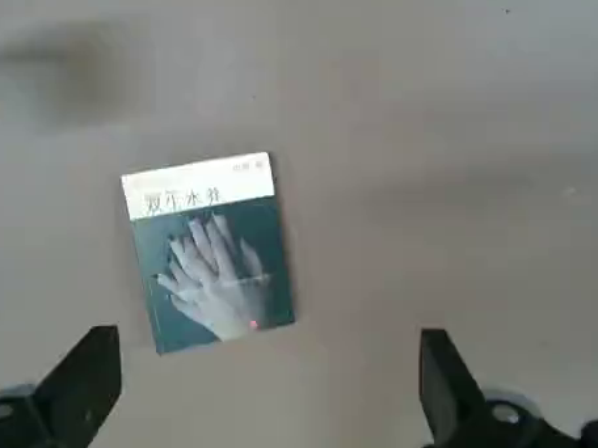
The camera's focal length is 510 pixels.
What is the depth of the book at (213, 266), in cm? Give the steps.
Real size ≈ 21.0 cm
Endpoints: (194, 163), (227, 339)
Size in pixels = √((227 - 194)² + (339 - 163)²) = 179 px
Distance from the camera = focal length · real size / size in pixels = 510 · 21.0 / 179 = 59.8 cm
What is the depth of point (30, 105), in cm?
58.1
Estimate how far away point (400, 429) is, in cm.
64.8
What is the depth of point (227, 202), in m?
0.579
